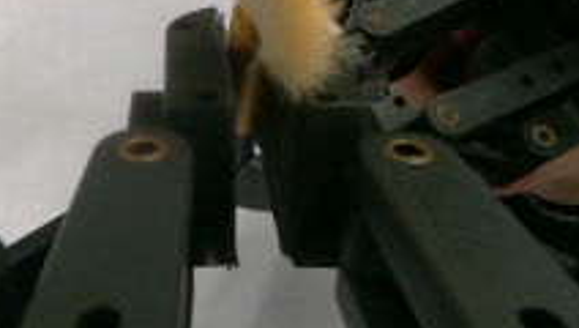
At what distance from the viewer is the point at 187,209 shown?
6.9 centimetres

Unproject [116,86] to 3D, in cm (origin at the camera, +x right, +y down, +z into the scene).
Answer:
(-8.2, -3.7, 27.0)

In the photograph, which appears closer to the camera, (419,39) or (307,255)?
(307,255)

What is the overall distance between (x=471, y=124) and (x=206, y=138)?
2.80 inches

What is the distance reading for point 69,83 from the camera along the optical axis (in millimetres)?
249

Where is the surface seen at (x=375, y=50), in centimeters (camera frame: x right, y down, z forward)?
(2.0, -2.7, 14.1)

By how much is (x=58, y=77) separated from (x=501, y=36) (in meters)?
0.18

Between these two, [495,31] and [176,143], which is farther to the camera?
[495,31]

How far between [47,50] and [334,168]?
202 mm

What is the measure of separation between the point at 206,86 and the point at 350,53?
52 millimetres

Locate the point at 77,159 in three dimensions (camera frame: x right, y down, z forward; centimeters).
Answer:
(-8.5, -0.1, 23.0)

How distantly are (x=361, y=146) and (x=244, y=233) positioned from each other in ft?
0.67

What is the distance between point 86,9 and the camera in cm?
28.5

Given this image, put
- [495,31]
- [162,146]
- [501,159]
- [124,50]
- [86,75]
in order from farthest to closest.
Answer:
[124,50]
[86,75]
[495,31]
[501,159]
[162,146]

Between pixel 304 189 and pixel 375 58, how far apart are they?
0.06m

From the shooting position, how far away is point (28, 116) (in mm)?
223

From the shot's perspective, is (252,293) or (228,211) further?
(252,293)

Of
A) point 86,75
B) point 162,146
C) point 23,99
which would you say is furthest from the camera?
point 86,75

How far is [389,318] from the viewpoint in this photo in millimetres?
84

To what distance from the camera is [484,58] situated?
0.588 ft

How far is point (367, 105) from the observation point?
0.09 m

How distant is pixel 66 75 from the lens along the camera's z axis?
251mm

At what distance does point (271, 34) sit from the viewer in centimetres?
9.1
